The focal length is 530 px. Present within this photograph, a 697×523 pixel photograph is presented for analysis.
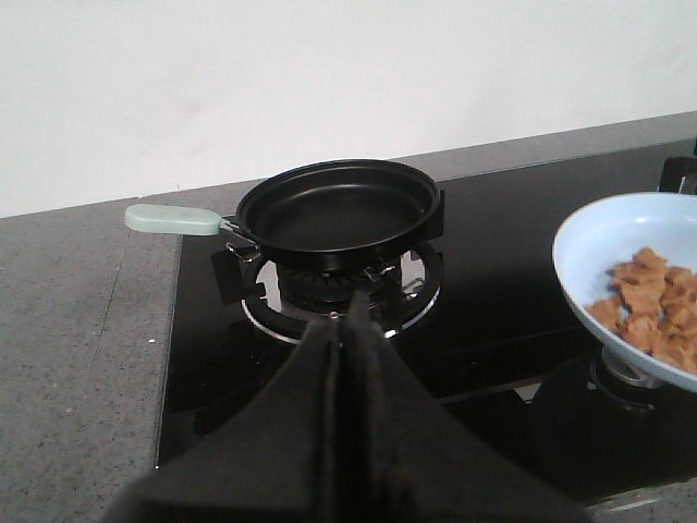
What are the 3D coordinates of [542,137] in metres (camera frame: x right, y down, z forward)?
(0.272, -0.140, 0.755)

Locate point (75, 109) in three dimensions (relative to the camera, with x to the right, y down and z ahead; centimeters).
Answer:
(-31.6, -14.8, 62.2)

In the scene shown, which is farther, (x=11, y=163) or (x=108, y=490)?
(x=11, y=163)

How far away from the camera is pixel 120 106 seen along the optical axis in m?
0.630

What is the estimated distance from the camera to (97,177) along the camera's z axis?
2.188ft

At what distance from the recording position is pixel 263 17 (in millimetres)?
612

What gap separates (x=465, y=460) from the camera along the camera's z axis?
66 mm

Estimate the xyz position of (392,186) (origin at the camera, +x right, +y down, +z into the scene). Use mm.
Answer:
(39, -46, 483)

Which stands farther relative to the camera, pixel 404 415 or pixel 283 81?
pixel 283 81

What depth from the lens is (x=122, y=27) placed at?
23.14 inches

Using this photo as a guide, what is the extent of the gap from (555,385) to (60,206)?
608 millimetres

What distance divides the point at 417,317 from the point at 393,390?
13.62 inches

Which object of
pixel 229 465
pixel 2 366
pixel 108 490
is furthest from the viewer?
pixel 2 366

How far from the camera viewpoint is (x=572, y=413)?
1.117ft

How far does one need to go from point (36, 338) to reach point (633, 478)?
1.493 ft

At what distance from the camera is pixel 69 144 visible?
0.640 meters

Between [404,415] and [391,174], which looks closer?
[404,415]

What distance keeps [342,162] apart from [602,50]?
448mm

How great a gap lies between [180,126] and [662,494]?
0.593 m

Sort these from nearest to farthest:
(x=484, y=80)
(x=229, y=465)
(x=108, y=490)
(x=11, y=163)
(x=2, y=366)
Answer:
(x=229, y=465) → (x=108, y=490) → (x=2, y=366) → (x=11, y=163) → (x=484, y=80)

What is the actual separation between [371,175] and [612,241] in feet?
0.684

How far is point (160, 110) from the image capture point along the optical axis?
64.2 centimetres

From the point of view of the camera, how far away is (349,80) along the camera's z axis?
0.669 m
